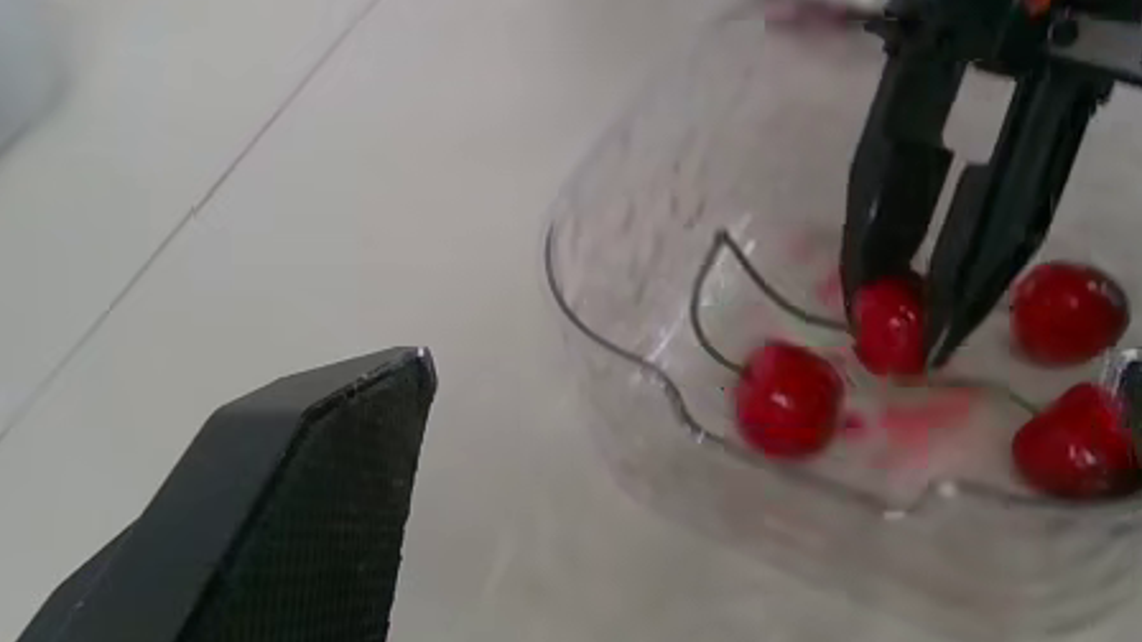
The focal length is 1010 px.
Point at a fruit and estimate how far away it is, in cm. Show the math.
Position in the image: (1071, 312)
Endpoints: (1010, 314), (1127, 314)
Apparent size = 1127 - 1010 = 117 px
Physical size ≈ 2.9 cm
Distance = focal length * physical size / apparent size = 1010 * 2.9 / 117 = 25.0 cm
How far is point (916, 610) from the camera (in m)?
0.23
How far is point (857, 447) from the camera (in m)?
0.25
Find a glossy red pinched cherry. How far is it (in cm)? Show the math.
Position in the image: (788, 393)
Endpoints: (788, 342), (788, 457)
Apparent size = 457 - 342 = 115 px
Physical size ≈ 2.9 cm
Distance = focal length * physical size / apparent size = 1010 * 2.9 / 115 = 25.5 cm
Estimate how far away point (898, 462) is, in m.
0.25
